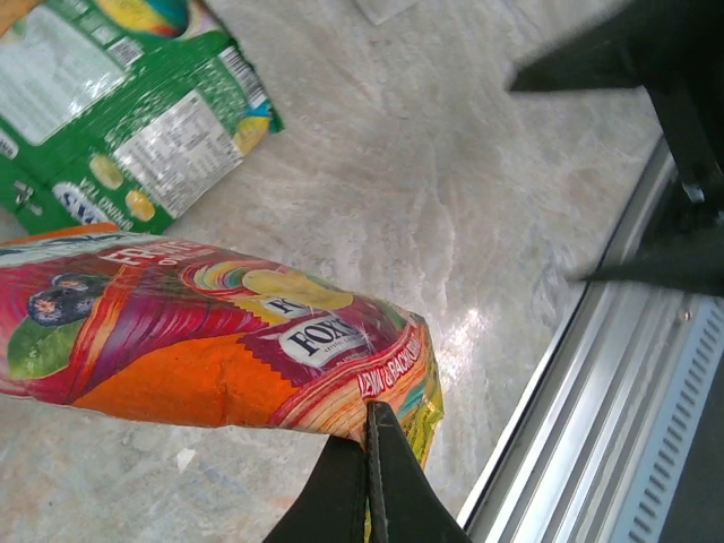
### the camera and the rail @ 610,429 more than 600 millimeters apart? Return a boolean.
false

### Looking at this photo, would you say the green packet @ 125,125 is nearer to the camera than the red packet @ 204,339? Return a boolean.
false

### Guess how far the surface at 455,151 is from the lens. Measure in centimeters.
About 34.4 centimeters.

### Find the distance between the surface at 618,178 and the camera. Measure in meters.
About 0.393 meters from the camera.

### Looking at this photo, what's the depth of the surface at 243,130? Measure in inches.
The camera is 10.8 inches from the surface at 243,130.

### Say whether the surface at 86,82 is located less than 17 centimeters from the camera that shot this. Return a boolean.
false

